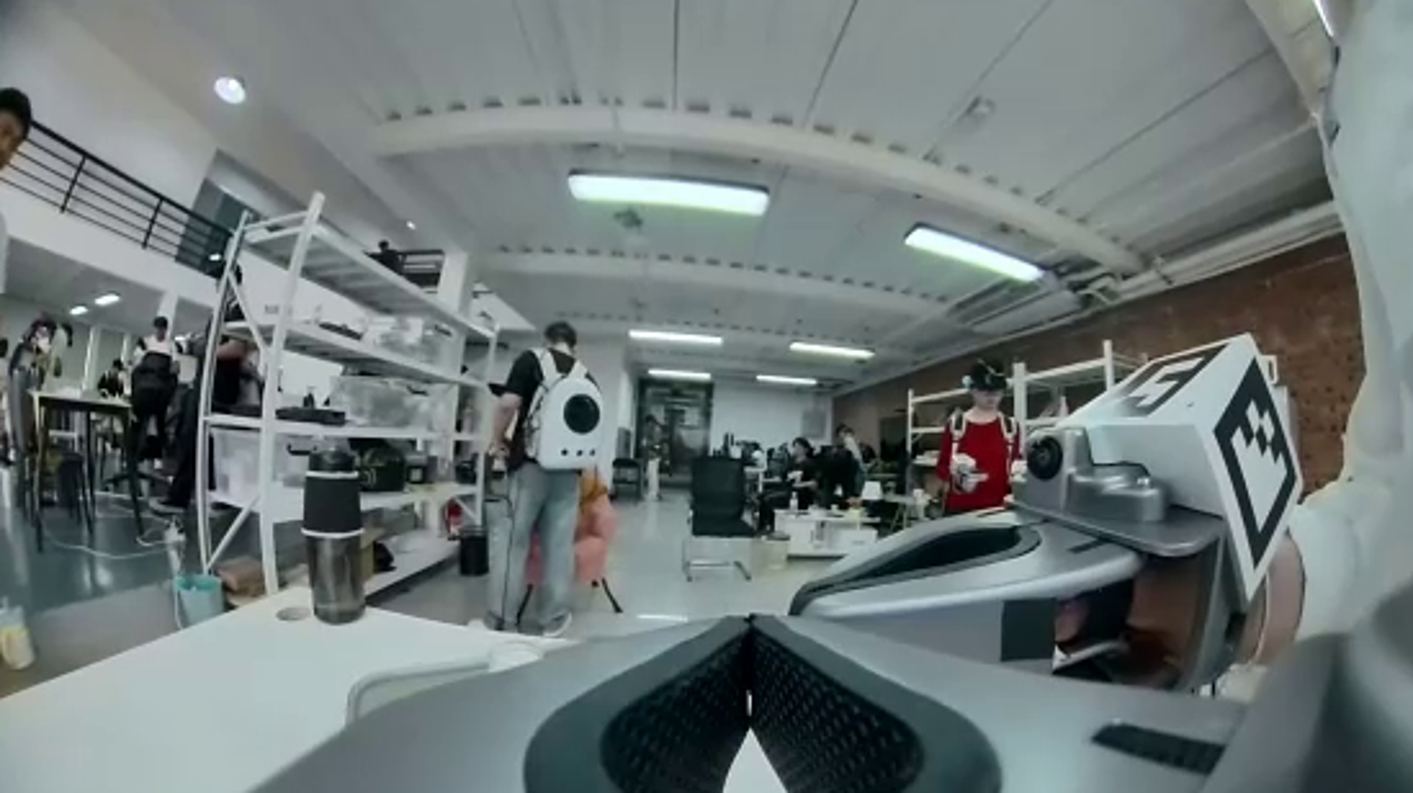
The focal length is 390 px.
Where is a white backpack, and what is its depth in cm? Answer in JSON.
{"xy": [564, 415], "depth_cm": 167.6}
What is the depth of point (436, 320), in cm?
216.8
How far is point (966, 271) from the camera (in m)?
3.444
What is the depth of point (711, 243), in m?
3.395
